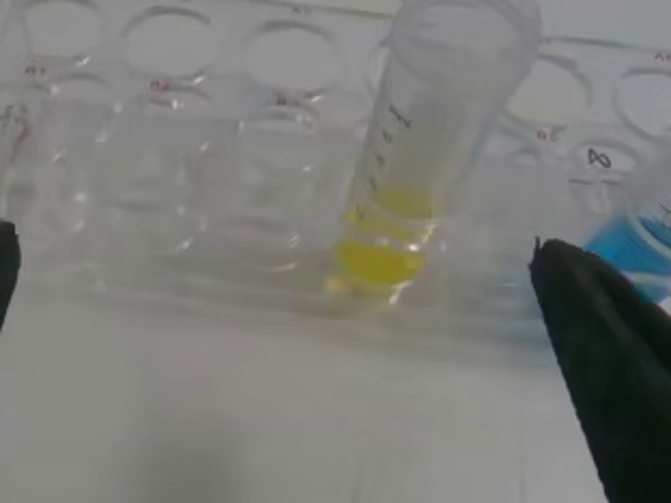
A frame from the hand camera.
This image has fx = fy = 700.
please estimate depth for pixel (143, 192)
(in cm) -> Around 25.4 cm.
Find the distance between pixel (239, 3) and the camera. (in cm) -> Around 32.3 cm.
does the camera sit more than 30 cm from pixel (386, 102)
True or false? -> False.
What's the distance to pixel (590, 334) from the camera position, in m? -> Around 0.107 m.
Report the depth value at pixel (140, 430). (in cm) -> Around 22.2 cm.
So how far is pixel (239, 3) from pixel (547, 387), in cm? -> Around 21.1 cm.
